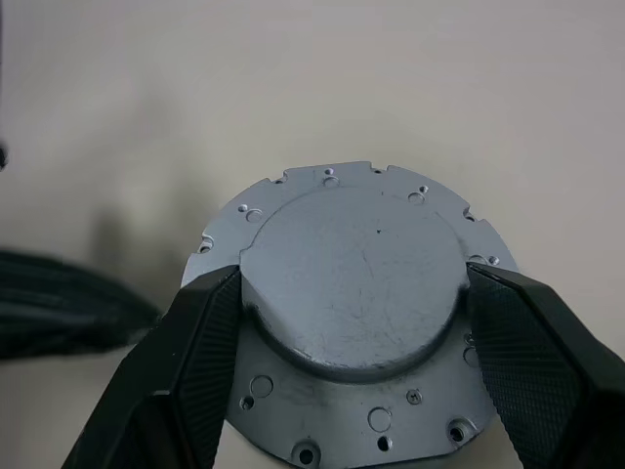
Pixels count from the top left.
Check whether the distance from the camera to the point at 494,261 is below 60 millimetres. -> no
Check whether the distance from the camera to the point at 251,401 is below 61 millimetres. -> no
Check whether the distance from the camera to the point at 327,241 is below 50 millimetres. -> no
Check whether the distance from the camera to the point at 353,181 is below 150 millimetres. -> yes
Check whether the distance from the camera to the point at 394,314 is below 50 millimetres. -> no
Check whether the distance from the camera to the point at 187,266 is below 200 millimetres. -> yes
